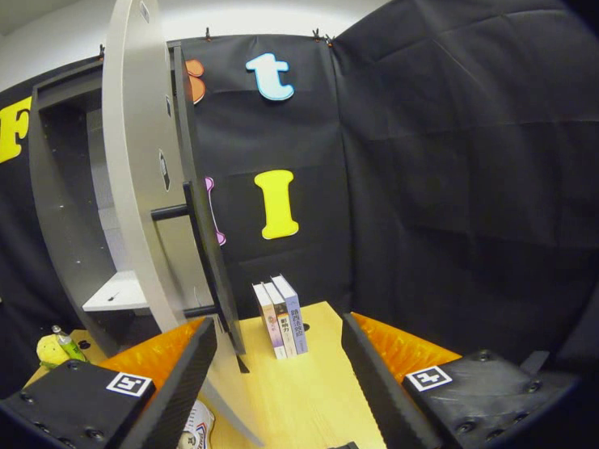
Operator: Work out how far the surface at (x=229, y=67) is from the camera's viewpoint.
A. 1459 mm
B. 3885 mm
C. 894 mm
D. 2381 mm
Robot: C
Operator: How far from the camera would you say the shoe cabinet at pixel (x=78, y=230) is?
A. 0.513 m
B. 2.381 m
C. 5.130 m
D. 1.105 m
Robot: A
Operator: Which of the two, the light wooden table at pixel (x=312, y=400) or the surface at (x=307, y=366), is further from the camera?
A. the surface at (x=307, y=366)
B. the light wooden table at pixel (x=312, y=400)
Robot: A
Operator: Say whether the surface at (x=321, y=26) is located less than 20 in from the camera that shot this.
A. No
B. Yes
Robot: A
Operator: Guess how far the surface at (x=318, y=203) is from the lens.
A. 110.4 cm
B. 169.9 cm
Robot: A
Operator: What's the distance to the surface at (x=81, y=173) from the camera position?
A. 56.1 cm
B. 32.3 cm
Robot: A
